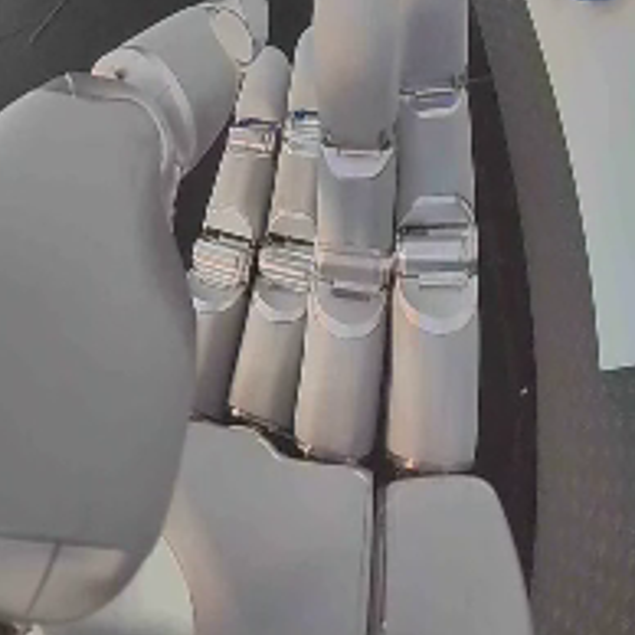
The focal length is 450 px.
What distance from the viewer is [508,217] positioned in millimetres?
731

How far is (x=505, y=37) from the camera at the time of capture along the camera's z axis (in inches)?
10.57

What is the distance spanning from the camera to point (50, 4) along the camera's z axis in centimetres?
73.8

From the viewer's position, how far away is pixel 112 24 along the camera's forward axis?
28.74 inches

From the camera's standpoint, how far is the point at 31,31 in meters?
0.734

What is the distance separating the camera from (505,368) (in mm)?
716

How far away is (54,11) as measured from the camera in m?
0.737

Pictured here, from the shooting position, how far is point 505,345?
719 mm

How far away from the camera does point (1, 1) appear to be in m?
0.744
